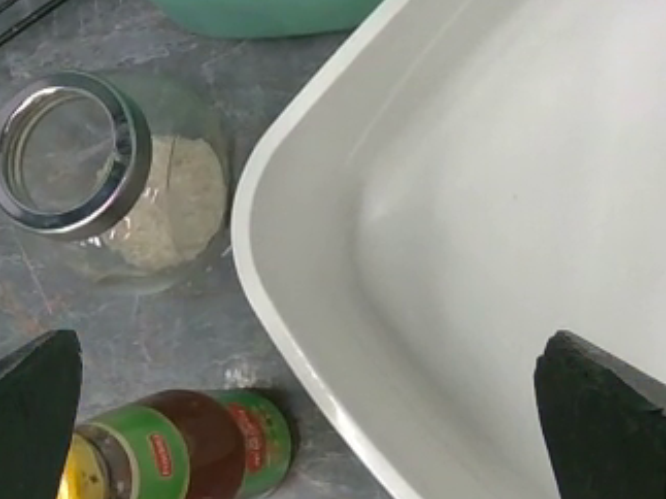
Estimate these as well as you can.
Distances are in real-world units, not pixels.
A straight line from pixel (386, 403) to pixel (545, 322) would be 3.4 inches long.
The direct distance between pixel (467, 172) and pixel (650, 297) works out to 4.0 inches.
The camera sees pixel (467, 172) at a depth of 15.2 inches.
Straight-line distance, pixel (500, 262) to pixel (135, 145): 6.8 inches.
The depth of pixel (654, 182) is 14.5 inches.
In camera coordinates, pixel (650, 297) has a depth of 14.2 inches.
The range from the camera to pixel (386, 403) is 13.4 inches.
